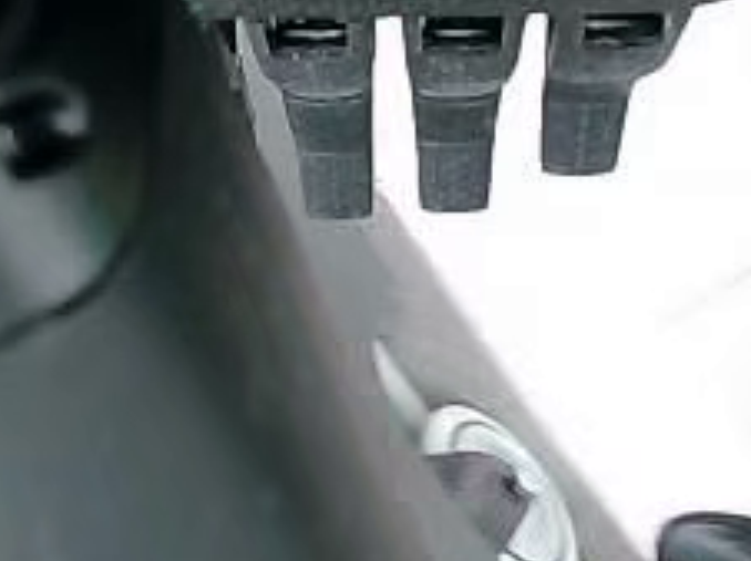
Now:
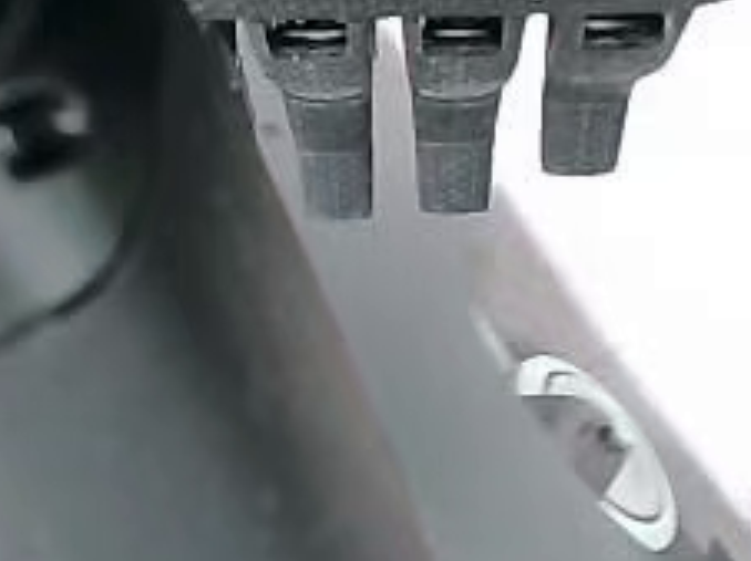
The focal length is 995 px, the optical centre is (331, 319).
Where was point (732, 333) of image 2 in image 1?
[631, 383]
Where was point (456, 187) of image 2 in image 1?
on the gripper
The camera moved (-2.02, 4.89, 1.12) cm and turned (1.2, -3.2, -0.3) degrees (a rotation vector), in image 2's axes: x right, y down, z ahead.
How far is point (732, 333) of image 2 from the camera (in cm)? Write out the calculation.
Match in image 1: (631, 383)
Lens distortion: small
With the camera's turn undone = (631, 383) rotated by (-1.2, 3.2, 0.3) degrees = (693, 407)
Disparity in y = 407 - 333 = 74 px
Pixels from centre = 407 - 319 = 88 px
Depth = (focal length · move down - pixels from centre · move ahead) / disparity = (995 · 4.89 - 88 · 1.12) / 74 = (4865.55 - 98.56) / 74 = 4766.99 / 74 = 64.4 cm
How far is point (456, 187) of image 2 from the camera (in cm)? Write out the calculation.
Match in image 1: it moves with the camera, so can't triangulate
Estimated depth ≈ 19.6 cm
